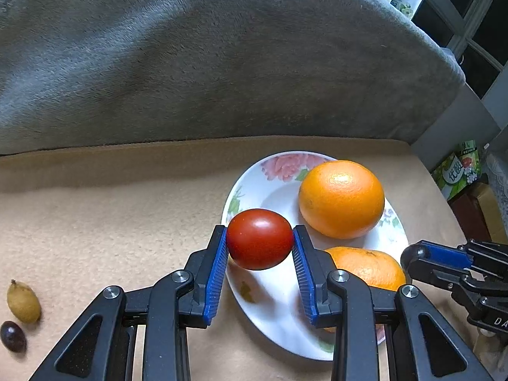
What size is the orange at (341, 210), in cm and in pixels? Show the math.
Actual size ≈ 6.2 cm
Edges: (341, 160), (341, 239)
Apparent size = 239 - 160 = 79 px
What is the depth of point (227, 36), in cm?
12.9
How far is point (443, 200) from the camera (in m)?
0.320
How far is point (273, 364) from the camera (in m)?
0.120
